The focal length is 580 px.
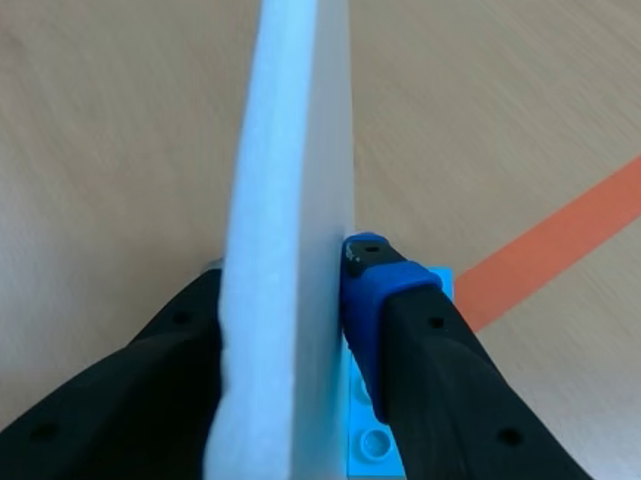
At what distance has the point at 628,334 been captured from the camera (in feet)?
0.636

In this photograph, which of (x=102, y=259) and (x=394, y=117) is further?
(x=394, y=117)

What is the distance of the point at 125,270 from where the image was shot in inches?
8.64

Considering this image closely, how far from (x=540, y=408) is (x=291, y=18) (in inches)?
5.99

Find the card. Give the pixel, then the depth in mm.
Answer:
[288,173], 81 mm

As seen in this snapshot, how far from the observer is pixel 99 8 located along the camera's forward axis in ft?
0.964

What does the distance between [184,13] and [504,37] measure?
0.156m

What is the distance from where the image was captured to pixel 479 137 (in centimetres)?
24.1

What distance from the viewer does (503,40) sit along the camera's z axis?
27.0 centimetres

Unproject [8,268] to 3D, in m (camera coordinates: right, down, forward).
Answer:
(-0.114, 0.011, 0.223)

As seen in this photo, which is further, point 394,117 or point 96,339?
point 394,117

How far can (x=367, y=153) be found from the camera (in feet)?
0.788

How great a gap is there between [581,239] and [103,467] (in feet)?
0.639

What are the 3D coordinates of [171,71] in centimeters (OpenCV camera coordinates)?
(-6.7, -7.7, 27.0)

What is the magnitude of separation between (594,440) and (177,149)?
0.633 ft

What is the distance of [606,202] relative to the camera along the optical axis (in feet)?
0.727

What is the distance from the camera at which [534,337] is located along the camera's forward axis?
0.644 feet

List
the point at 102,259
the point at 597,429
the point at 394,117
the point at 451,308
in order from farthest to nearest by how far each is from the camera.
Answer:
1. the point at 394,117
2. the point at 102,259
3. the point at 597,429
4. the point at 451,308
